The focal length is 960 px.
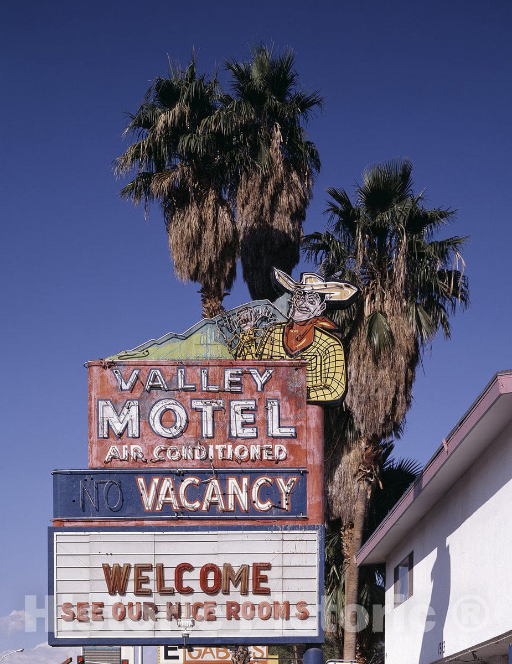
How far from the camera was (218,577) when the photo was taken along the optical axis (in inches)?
655

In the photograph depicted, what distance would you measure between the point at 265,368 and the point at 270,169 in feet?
31.3

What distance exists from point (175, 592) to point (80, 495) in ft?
7.70

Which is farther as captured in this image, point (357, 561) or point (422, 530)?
point (357, 561)

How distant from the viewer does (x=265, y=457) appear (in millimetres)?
16859

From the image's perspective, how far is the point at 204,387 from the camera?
17.0 metres

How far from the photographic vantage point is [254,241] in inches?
1051

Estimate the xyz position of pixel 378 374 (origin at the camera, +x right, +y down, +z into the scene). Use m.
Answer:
(3.07, 1.08, 24.14)

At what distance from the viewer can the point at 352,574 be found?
2398 centimetres

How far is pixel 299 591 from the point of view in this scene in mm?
16547

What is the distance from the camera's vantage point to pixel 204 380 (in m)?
17.1

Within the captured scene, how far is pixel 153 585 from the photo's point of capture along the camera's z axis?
16.6m

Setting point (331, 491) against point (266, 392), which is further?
point (331, 491)

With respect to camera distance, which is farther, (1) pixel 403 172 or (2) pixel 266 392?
(1) pixel 403 172

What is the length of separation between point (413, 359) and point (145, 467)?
32.8 feet

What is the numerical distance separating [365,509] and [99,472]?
31.3 feet

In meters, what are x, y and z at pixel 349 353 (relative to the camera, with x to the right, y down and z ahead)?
(2.39, 0.56, 24.64)

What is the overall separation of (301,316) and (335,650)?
130 ft

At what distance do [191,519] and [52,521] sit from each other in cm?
243

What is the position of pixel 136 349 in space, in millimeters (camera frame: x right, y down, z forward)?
(-2161, 327, 17484)

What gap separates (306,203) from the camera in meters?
26.8
